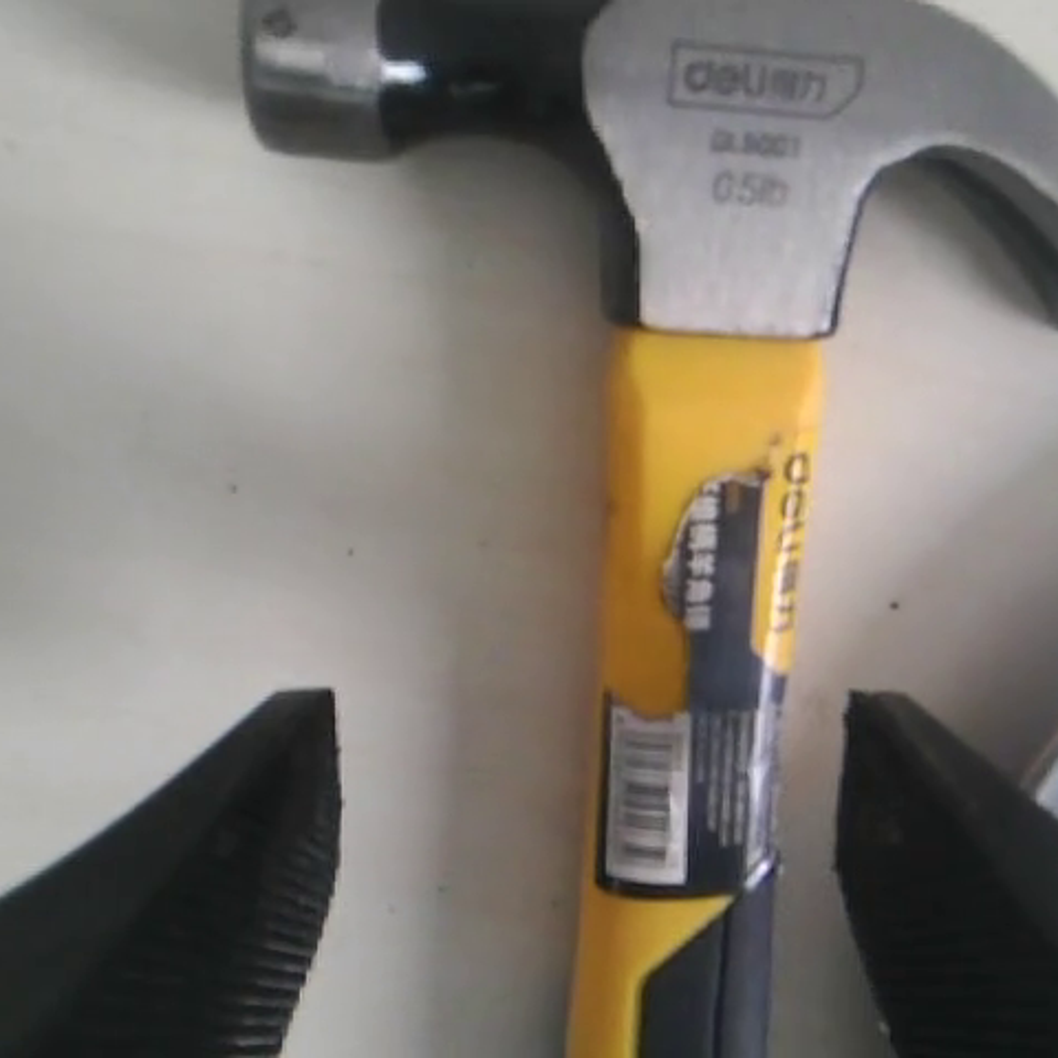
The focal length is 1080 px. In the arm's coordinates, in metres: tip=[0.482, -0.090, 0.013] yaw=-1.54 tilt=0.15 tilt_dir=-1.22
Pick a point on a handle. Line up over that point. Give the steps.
Handle: pixel (713, 413)
Going straight down, the gripper lands at: (585, 702)
Offset right in the image: about 0.014 m
Offset up in the image: about 0.038 m
Image right, in the arm's axes = (cos(yaw), sin(yaw)) = (cos(-1.54), sin(-1.54)) = (0.031, -1.000)
Image up, in the arm's axes = (-sin(yaw), cos(yaw)) = (1.000, 0.031)
Move = offset right * image right + offset up * image up = 0.014 * (0.031, -1.000) + 0.038 * (1.000, 0.031) = (0.038, -0.013) m
Goal = tip + move = (0.482, -0.090) + (0.038, -0.013) = (0.520, -0.103) m
Length of the move = sqrt(0.038^2 + (-0.013)^2) = 0.040 m
Lined up to begin with (within 0.02 m)? 0.040 >= 0.02, so no
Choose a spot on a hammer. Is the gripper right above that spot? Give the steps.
Hammer: pixel (732, 131)
Going straight down, the gripper lands at: (585, 702)
Offset right in the image: about 0.015 m
Offset up in the image: about 0.068 m
Image right, in the arm's axes = (cos(yaw), sin(yaw)) = (cos(-1.54), sin(-1.54)) = (0.031, -1.000)
Image up, in the arm's axes = (-sin(yaw), cos(yaw)) = (1.000, 0.031)
Move = offset right * image right + offset up * image up = 0.015 * (0.031, -1.000) + 0.068 * (1.000, 0.031) = (0.068, -0.013) m
Goal = tip + move = (0.482, -0.090) + (0.068, -0.013) = (0.550, -0.103) m
Length of the move = sqrt(0.068^2 + (-0.013)^2) = 0.069 m
Lined up (within 0.02 m)? 0.069 >= 0.02, so no
